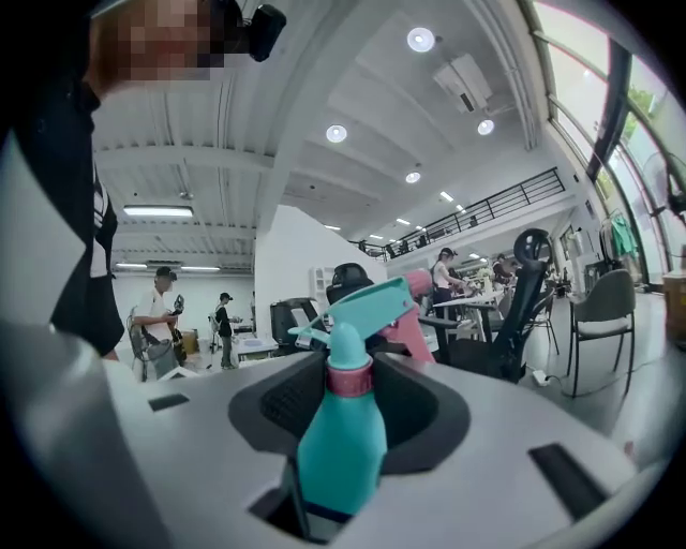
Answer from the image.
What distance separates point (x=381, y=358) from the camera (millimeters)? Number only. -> 97
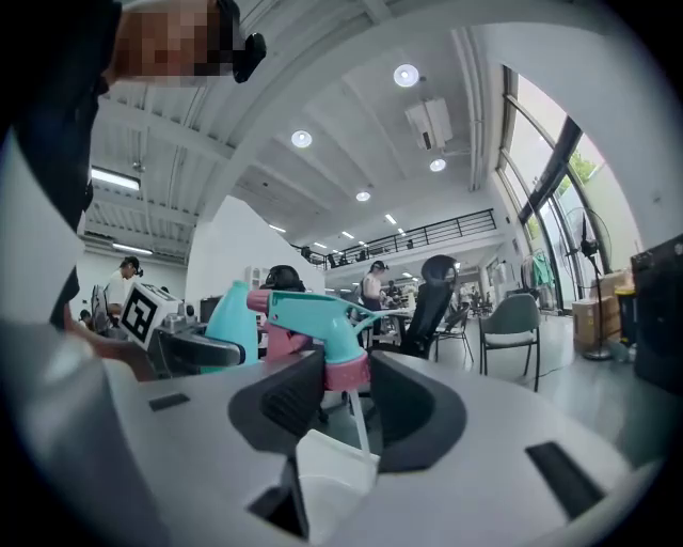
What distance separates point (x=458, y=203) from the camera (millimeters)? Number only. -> 4569
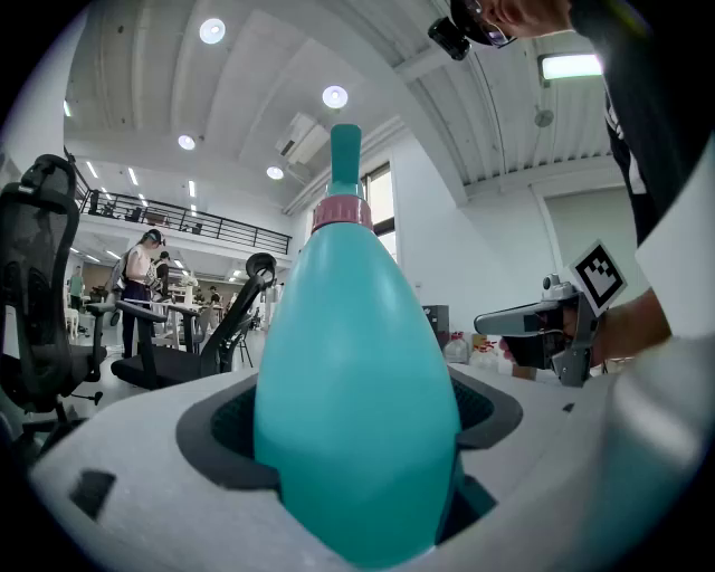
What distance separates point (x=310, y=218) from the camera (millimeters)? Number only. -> 4912
